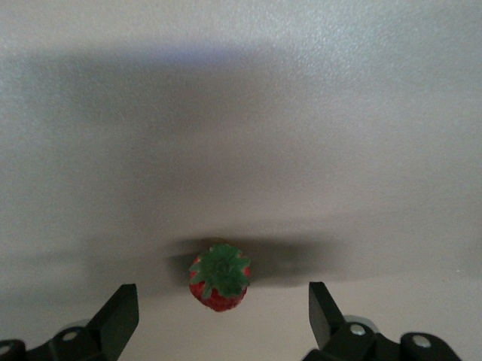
the strawberry z-depth: 14.2 cm
estimated width of the strawberry: 2.9 cm
